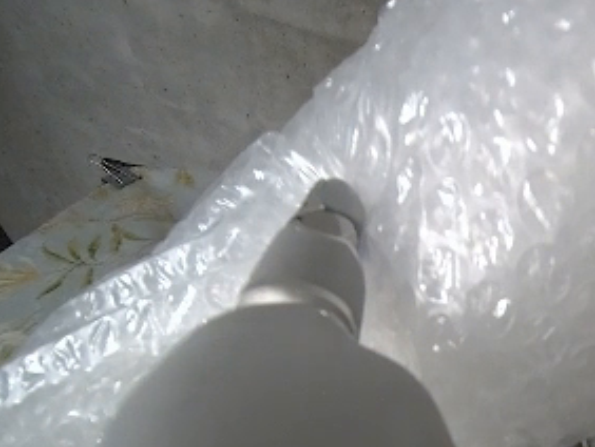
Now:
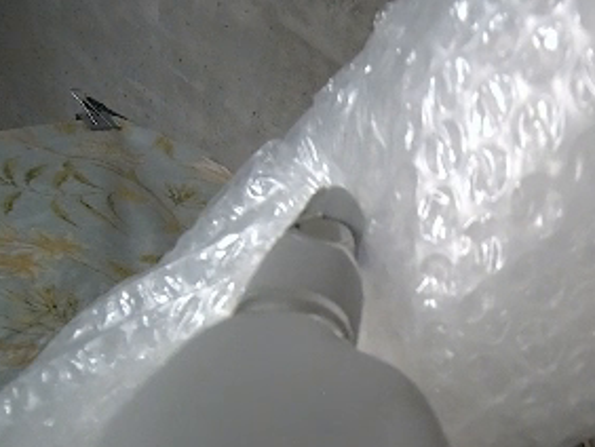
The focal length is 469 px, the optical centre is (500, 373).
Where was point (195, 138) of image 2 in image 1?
[203, 161]
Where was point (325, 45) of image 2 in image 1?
[293, 15]
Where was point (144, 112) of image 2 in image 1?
[151, 154]
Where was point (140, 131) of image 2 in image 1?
[158, 174]
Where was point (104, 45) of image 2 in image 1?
[94, 101]
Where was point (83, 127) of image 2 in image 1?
[112, 188]
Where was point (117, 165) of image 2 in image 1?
[153, 212]
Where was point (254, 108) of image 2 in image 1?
[246, 110]
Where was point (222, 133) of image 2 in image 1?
[226, 147]
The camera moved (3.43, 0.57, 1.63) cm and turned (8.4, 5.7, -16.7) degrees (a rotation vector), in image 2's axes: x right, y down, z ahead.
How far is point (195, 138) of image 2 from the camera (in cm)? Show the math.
Match in image 1: (203, 161)
Lens distortion: small, but non-square pixels can throw off triangulation
Depth: about 100.3 cm
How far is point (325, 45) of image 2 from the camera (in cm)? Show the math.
Match in image 1: (293, 15)
Lens distortion: small, but non-square pixels can throw off triangulation
Depth: about 83.4 cm
